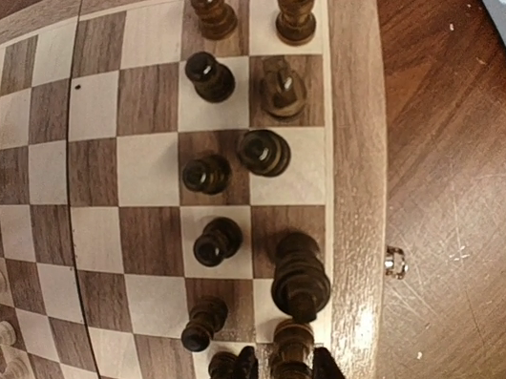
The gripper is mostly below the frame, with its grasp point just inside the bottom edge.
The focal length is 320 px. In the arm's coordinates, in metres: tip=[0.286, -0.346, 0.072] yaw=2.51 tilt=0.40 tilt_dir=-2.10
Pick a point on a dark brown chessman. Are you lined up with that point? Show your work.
Dark brown chessman: pixel (209, 313)
Going straight down, the gripper lands at: (288, 327)
Error right in the image: about -0.032 m
Error up in the image: about 0.004 m
Image right, in the arm's axes = (cos(yaw), sin(yaw)) = (cos(2.51), sin(2.51)) = (-0.807, 0.590)
Image up, in the arm's axes = (-sin(yaw), cos(yaw)) = (-0.590, -0.807)
Move = error right * image right + error up * image up = -0.032 * (-0.807, 0.590) + 0.004 * (-0.590, -0.807) = (0.023, -0.022) m
Target = tip + move = (0.286, -0.346) + (0.023, -0.022) = (0.309, -0.368) m
Distance to move = sqrt(0.023^2 + (-0.022)^2) = 0.032 m
Lined up (within 0.02 m)? 0.032 >= 0.02, so no
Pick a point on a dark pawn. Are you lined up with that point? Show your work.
Dark pawn: pixel (213, 80)
Going straight down, the gripper lands at: (288, 327)
Error right in the image: about -0.025 m
Error up in the image: about 0.092 m
Image right, in the arm's axes = (cos(yaw), sin(yaw)) = (cos(2.51), sin(2.51)) = (-0.807, 0.590)
Image up, in the arm's axes = (-sin(yaw), cos(yaw)) = (-0.590, -0.807)
Move = error right * image right + error up * image up = -0.025 * (-0.807, 0.590) + 0.092 * (-0.590, -0.807) = (-0.034, -0.089) m
Target = tip + move = (0.286, -0.346) + (-0.034, -0.089) = (0.252, -0.435) m
Distance to move = sqrt((-0.034)^2 + (-0.089)^2) = 0.095 m
Lined up (within 0.02 m)? 0.095 >= 0.02, so no
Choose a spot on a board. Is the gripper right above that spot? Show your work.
Board: pixel (112, 106)
Going straight down, the gripper lands at: (288, 327)
Error right in the image: about -0.079 m
Error up in the image: about 0.091 m
Image right, in the arm's axes = (cos(yaw), sin(yaw)) = (cos(2.51), sin(2.51)) = (-0.807, 0.590)
Image up, in the arm's axes = (-sin(yaw), cos(yaw)) = (-0.590, -0.807)
Move = error right * image right + error up * image up = -0.079 * (-0.807, 0.590) + 0.091 * (-0.590, -0.807) = (0.010, -0.120) m
Target = tip + move = (0.286, -0.346) + (0.010, -0.120) = (0.296, -0.466) m
Distance to move = sqrt(0.010^2 + (-0.120)^2) = 0.120 m
Lined up (within 0.02 m)? 0.120 >= 0.02, so no
